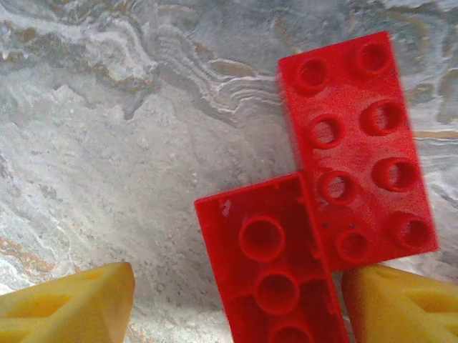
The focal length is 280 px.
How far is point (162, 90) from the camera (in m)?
0.103
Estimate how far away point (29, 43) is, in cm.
10.8
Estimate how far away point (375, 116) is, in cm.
7.8
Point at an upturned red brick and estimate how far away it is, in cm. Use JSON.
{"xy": [275, 264], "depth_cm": 8.1}
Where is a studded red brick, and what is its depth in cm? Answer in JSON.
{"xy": [357, 143], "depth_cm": 7.9}
